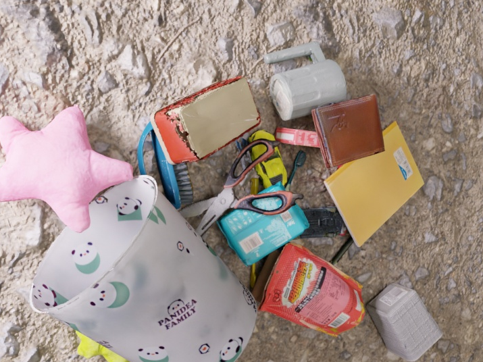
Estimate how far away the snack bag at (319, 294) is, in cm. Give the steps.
Edges: (269, 276), (365, 312)
Physical size ≈ 17.7 cm
Size in the image = √((365 − 269)² + (312 − 276)²) = 103 px
Focal length ≈ 620 px
Distance from the camera = focal length × physical size ÷ size in the image = 620 × 17.7 ÷ 103 = 106.5 cm
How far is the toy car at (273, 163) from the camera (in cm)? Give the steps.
Edges: (256, 130), (275, 184)
Physical size ≈ 9.6 cm
Size in the image = √((275 − 256)² + (184 − 130)²) = 57 px
Distance from the camera = focal length × physical size ÷ size in the image = 620 × 9.6 ÷ 57 = 104.4 cm
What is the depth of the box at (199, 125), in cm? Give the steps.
Edges: (160, 144), (254, 99)
Physical size ≈ 15.6 cm
Size in the image = √((254 − 160)² + (144 − 99)²) = 104 px
Distance from the camera = focal length × physical size ÷ size in the image = 620 × 15.6 ÷ 104 = 93.0 cm
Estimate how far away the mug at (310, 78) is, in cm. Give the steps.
Edges: (269, 92), (343, 72)
Physical size ≈ 12.8 cm
Size in the image = √((343 − 269)² + (92 − 72)²) = 77 px
Distance from the camera = focal length × physical size ÷ size in the image = 620 × 12.8 ÷ 77 = 103.1 cm
